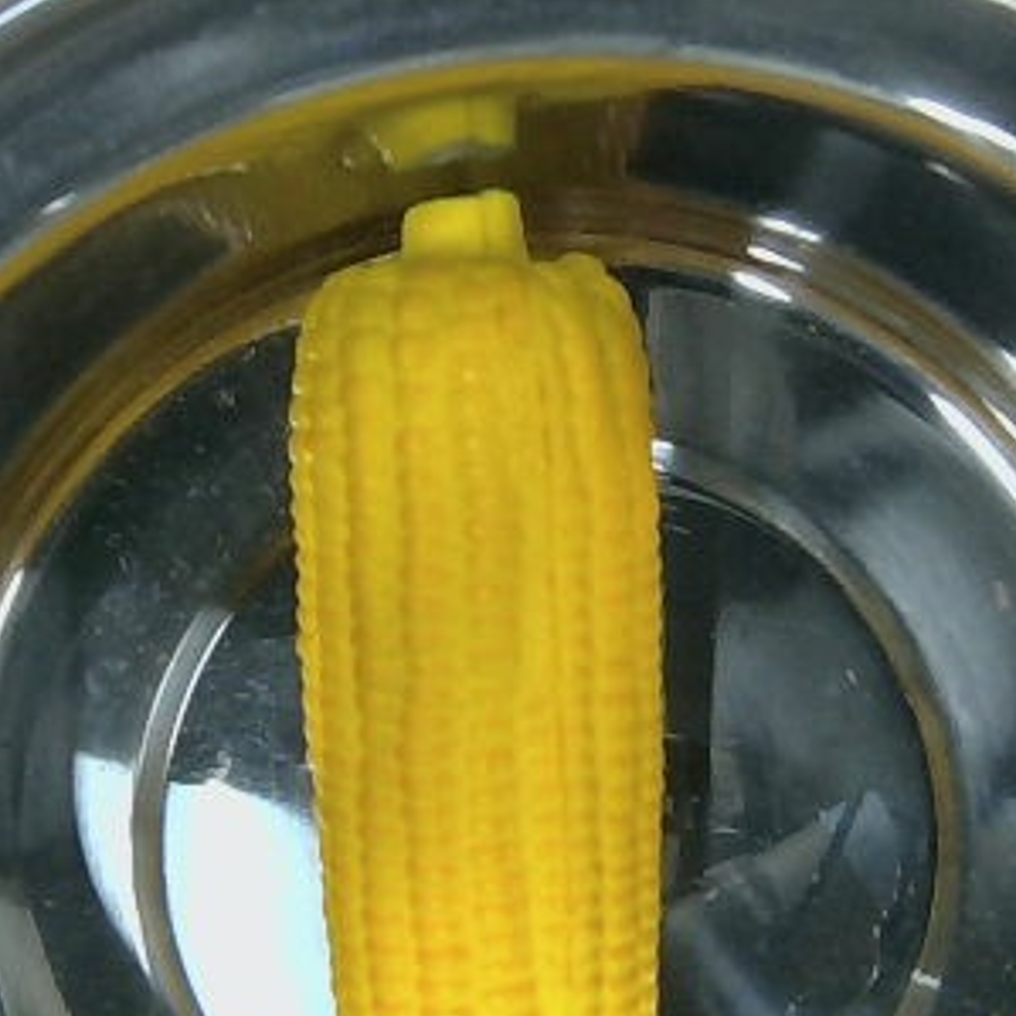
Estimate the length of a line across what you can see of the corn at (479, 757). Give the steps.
Real size ≈ 4.8 cm
Opposite edges: (312, 765), (662, 749)
Size in pixels = sqrt((662 - 312)^2 + (765 - 749)^2) = 350 px
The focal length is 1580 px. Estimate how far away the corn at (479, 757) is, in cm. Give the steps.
Depth = focal length * real size / size in pixels = 1580 * 4.8 / 350 = 21.7 cm
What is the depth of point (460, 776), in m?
0.21
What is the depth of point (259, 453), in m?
0.26
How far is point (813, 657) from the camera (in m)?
0.27
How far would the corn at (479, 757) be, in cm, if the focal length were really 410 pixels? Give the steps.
Depth = focal length * real size / size in pixels = 410 * 4.8 / 350 = 5.6 cm
